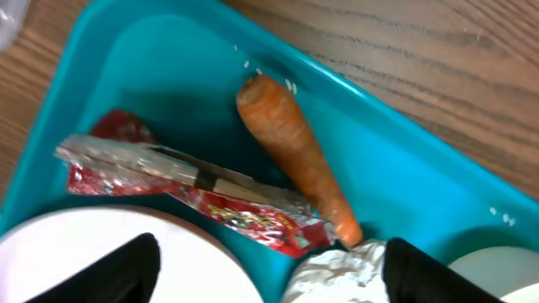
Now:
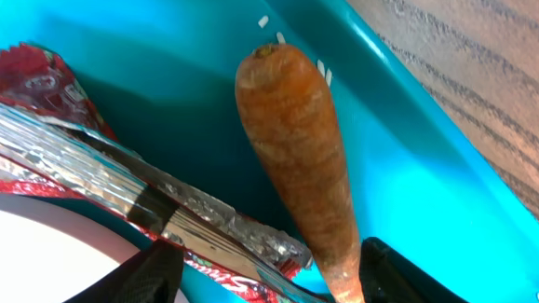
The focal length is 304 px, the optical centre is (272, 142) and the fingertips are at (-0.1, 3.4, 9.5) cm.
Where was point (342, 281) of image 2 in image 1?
[334, 217]
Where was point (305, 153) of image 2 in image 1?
[285, 134]
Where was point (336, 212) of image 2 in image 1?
[315, 168]
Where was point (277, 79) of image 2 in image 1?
[258, 95]
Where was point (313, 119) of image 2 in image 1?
[284, 113]
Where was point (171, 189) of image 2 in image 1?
[212, 169]
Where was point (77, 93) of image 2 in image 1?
[146, 131]
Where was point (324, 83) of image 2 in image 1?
[287, 92]
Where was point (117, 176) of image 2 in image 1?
[184, 166]
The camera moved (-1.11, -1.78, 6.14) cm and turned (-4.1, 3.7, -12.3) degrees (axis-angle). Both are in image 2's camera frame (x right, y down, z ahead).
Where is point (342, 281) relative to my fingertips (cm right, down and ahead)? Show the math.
Match in image 1: (334, 217)
Lens distortion: small
Without the rotation = (334, 217) rotated by (4.1, -3.7, 12.3) degrees = (299, 203)
Parallax in y = 203 - 281 = -78 px
Pixels from centre = 203 - 142 = 61 px
Depth = (focal length * move down - pixels from centre * move ahead) / parallax = (304 * (-1.78) - 61 * 6.14) / (-78) = (-541.12 - 374.54) / (-78) = -915.66 / (-78) = 11.7 cm
Right of the camera = (x - centre x) * depth / focal length = (342 - 272) * 11.7 / 304 = 2.7 cm
Down from the camera = (y - centre y) * depth / focal length = (281 - 142) * 11.7 / 304 = 5.3 cm
From the fingertips = (right, down, depth) - fingertips = (2.7, 5.3, 11.7) - (-0.1, 3.4, 9.5) = (2.8, 1.9, 2.2) cm
Between the fingers? no
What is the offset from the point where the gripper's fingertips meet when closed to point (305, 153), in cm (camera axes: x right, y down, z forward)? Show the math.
Match in image 1: (285, 134)
Lens distortion: small
Without the rotation = (285, 134) rotated by (4.1, -3.7, 12.3) degrees = (269, 113)
Parallax in y = 113 - 153 = -40 px
Pixels from centre = 113 - 142 = -29 px
Depth = (focal length * move down - pixels from centre * move ahead) / parallax = (304 * (-1.78) - (-29) * 6.14) / (-40) = (-541.12 - (-178.06)) / (-40) = -363.06 / (-40) = 9.1 cm
Right of the camera = (x - centre x) * depth / focal length = (305 - 272) * 9.1 / 304 = 1.0 cm
Down from the camera = (y - centre y) * depth / focal length = (153 - 142) * 9.1 / 304 = 0.3 cm
From the fingertips = (right, down, depth) - fingertips = (1.0, 0.3, 9.1) - (-0.1, 3.4, 9.5) = (1.1, -3.1, -0.4) cm
Between the fingers? no
